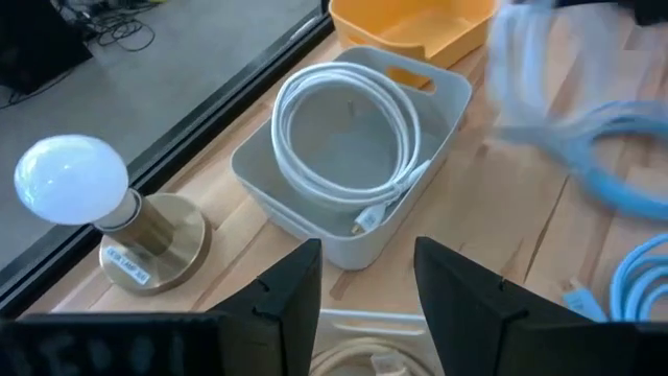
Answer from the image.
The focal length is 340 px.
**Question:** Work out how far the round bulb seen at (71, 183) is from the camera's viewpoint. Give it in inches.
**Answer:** 8 in

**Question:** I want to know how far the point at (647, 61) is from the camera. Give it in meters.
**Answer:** 0.41 m

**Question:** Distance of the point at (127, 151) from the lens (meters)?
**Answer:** 1.73 m

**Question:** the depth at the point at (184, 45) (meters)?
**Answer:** 2.22 m

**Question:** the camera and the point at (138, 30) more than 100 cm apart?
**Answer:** yes

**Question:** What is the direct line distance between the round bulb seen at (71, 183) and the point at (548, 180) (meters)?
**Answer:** 0.39 m

